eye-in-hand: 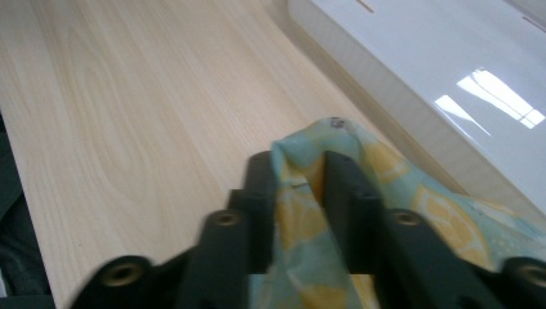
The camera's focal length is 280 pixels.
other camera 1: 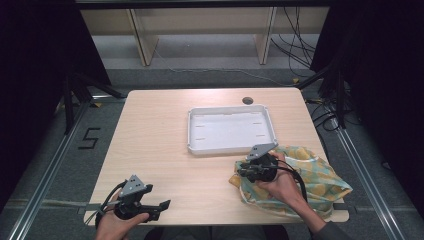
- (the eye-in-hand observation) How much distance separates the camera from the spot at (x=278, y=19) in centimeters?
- Around 25.4 cm.
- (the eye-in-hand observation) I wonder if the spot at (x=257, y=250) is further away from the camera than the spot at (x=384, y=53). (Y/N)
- N.
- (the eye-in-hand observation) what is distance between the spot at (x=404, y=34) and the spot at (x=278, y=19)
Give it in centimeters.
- It's about 11.2 cm.
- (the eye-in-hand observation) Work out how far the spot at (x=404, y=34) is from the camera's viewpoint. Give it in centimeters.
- Looks like 24.5 cm.
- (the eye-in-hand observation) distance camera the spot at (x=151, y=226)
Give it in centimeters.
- 17.9 cm.
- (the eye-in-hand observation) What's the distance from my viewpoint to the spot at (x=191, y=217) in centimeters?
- About 18.1 cm.
